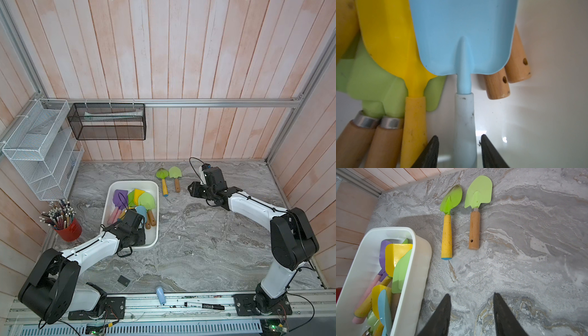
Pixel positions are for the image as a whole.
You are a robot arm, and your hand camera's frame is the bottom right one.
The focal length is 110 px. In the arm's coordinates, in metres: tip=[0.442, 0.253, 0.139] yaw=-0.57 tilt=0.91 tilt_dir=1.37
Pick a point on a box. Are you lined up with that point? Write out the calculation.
Box: at (411, 277)
Going straight down, the gripper lands at: (501, 291)
Gap right in the image ≈ -0.159 m
Gap up in the image ≈ 0.023 m
Image right, in the arm's axes = (cos(yaw), sin(yaw)) = (cos(-0.57), sin(-0.57)) = (0.842, -0.540)
Image up, in the arm's axes = (-sin(yaw), cos(yaw)) = (0.540, 0.842)
Move = gap right × image right + gap up × image up = -0.159 × (0.842, -0.540) + 0.023 × (0.540, 0.842) = (-0.121, 0.105) m
Goal = tip + move = (0.442, 0.253) + (-0.121, 0.105) = (0.321, 0.358) m
Distance to move = √((-0.121)² + 0.105²) = 0.160 m
Lined up (within 0.02 m)? 0.160 ≥ 0.02, so no
